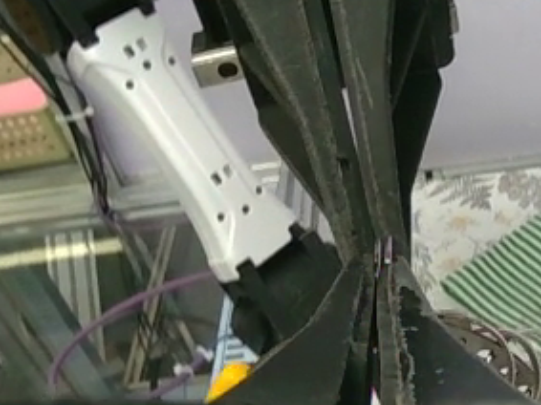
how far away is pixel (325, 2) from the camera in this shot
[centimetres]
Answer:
Around 16.4 cm.
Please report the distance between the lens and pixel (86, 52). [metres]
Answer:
Around 0.512 m.
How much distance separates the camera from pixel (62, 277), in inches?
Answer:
Around 32.6 in.
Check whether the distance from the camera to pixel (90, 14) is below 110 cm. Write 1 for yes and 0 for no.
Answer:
1
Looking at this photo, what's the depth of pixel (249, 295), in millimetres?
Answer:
Around 533 mm.
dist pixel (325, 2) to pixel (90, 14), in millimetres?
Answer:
Around 381 mm.
